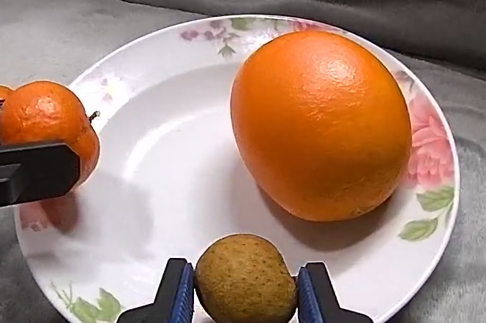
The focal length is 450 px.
* **breadth of the big orange at pixel (316, 109):** 0.061 meters
* **more distant of the flowered plate / the big orange at pixel (316, 109):** the flowered plate
* **est. distance the small yellow-brown fruit at pixel (247, 291) to the big orange at pixel (316, 109):** 0.061 meters
